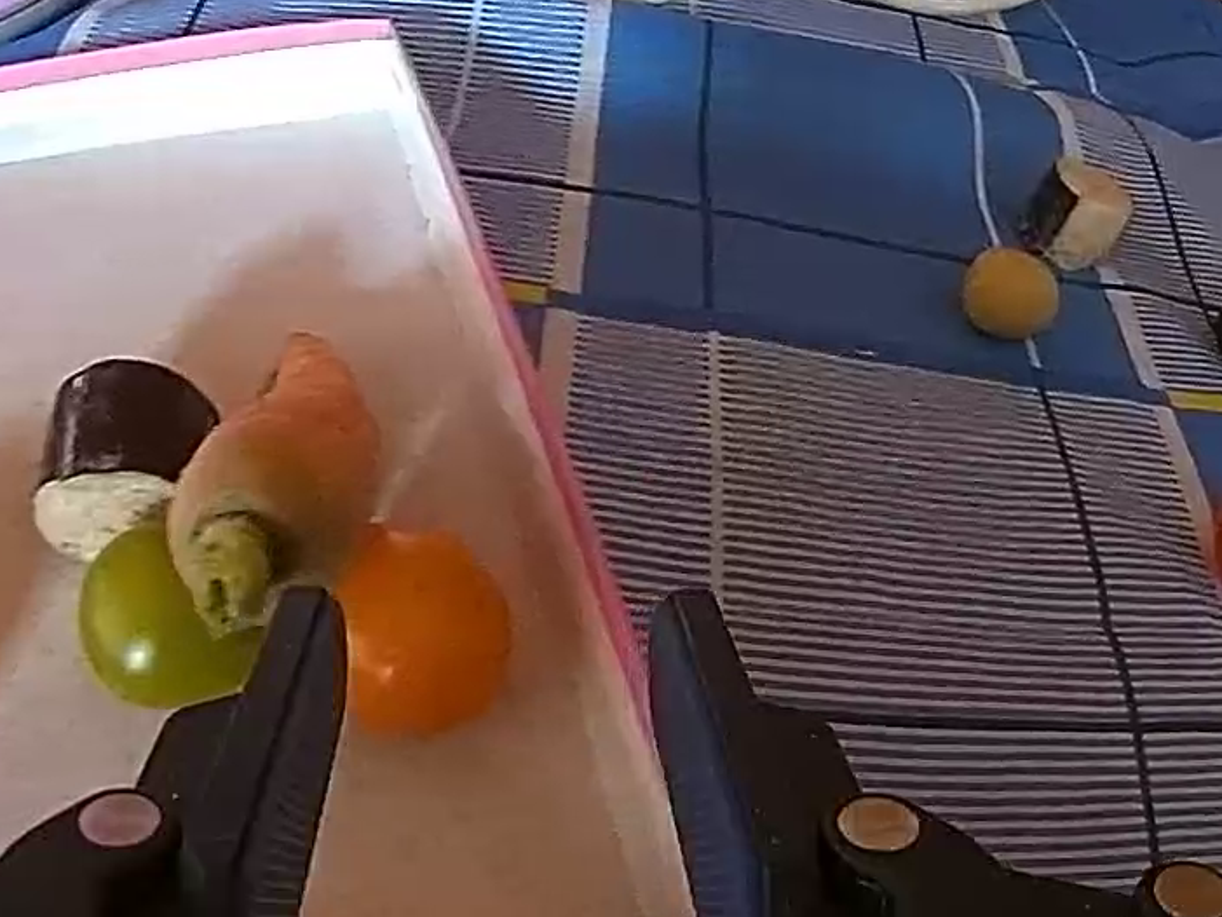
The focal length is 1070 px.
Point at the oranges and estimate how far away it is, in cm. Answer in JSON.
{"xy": [426, 628], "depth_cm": 16.5}
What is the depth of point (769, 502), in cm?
23.0
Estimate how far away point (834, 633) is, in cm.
20.4
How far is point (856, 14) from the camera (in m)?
0.39
